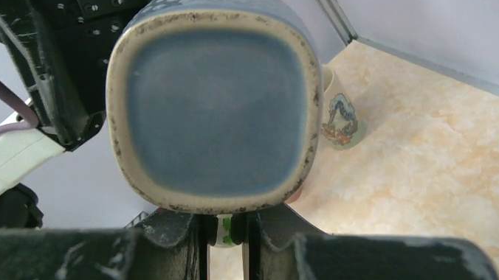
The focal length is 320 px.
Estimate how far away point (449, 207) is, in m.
0.40
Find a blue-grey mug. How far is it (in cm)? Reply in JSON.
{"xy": [215, 91], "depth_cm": 7.9}
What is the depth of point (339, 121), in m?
0.52
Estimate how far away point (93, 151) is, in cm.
77.7
